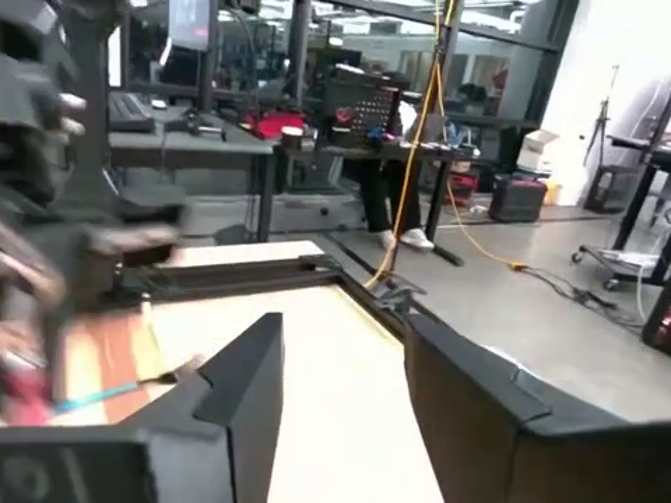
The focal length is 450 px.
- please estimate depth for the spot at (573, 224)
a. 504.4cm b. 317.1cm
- a.
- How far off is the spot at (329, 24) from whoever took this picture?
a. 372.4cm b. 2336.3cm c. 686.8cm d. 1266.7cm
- a.
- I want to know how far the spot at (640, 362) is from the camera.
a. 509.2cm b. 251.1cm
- b.
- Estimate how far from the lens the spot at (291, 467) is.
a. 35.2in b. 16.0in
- b.
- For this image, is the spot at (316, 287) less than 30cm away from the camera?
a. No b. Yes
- a.
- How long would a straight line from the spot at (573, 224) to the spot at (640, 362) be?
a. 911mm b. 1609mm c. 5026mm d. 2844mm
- d.
